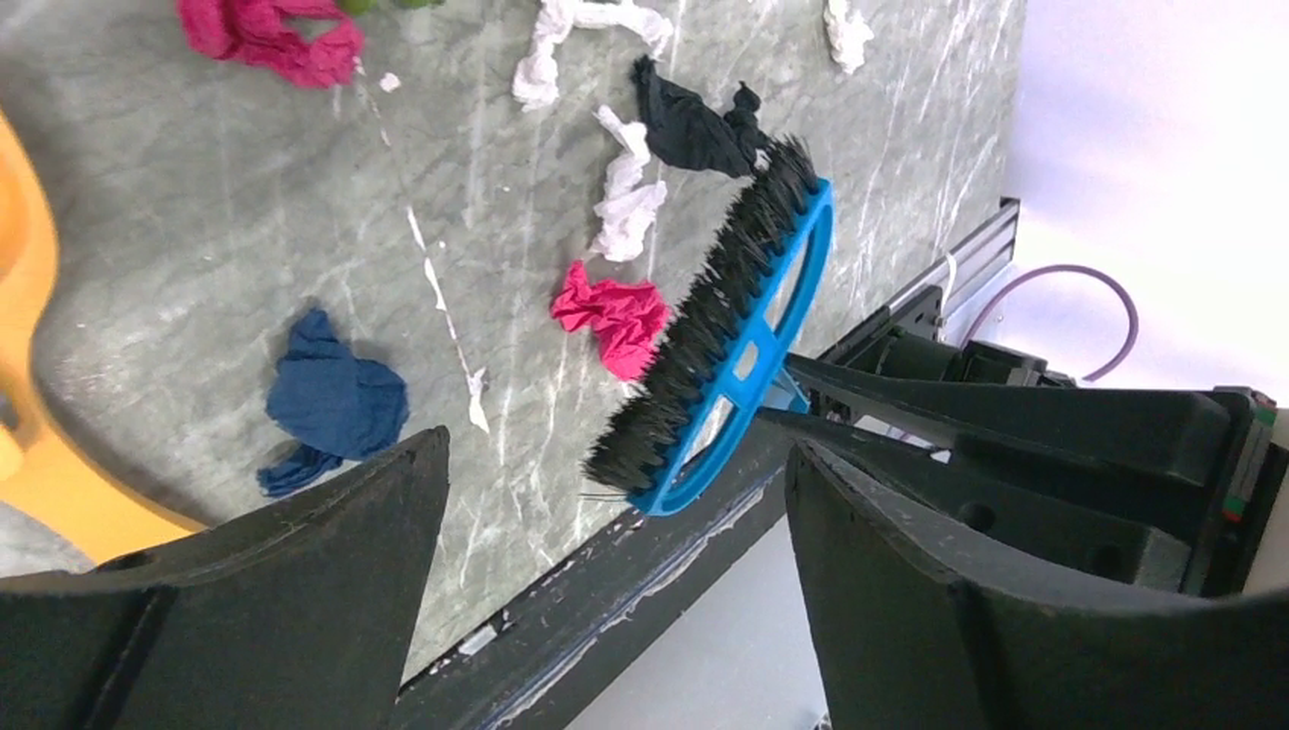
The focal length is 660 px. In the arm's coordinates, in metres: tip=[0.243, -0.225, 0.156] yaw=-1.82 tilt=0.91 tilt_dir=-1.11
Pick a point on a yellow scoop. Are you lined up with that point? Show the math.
Yellow scoop: pixel (55, 485)
Where the gripper would land if lowered straight down: (594, 435)
Gap right in the picture ≈ -0.096 m
Gap up in the picture ≈ -0.025 m
Picture right, in the arm's axes = (cos(yaw), sin(yaw)) = (cos(-1.82), sin(-1.82)) = (-0.247, -0.969)
Picture up, in the arm's axes = (-sin(yaw), cos(yaw)) = (0.969, -0.247)
Move = gap right × picture right + gap up × picture up = -0.096 × (-0.247, -0.969) + (-0.025) × (0.969, -0.247) = (-0.001, 0.099) m
Target = tip + move = (0.243, -0.225) + (-0.001, 0.099) = (0.242, -0.126) m
Distance to move = √((-0.001)² + 0.099²) = 0.099 m
Lined up (within 0.02 m)? 0.099 ≥ 0.02, so no
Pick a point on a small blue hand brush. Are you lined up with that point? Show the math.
Small blue hand brush: pixel (775, 231)
Where the gripper would land if lowered straight down: (594, 435)
Gap right in the picture ≈ 0.058 m
Gap up in the picture ≈ 0.043 m
Picture right, in the arm's axes = (cos(yaw), sin(yaw)) = (cos(-1.82), sin(-1.82)) = (-0.247, -0.969)
Picture up, in the arm's axes = (-sin(yaw), cos(yaw)) = (0.969, -0.247)
Move = gap right × picture right + gap up × picture up = 0.058 × (-0.247, -0.969) + 0.043 × (0.969, -0.247) = (0.027, -0.067) m
Target = tip + move = (0.243, -0.225) + (0.027, -0.067) = (0.270, -0.292) m
Distance to move = √(0.027² + (-0.067)²) = 0.072 m
Lined up (within 0.02 m)? 0.072 ≥ 0.02, so no
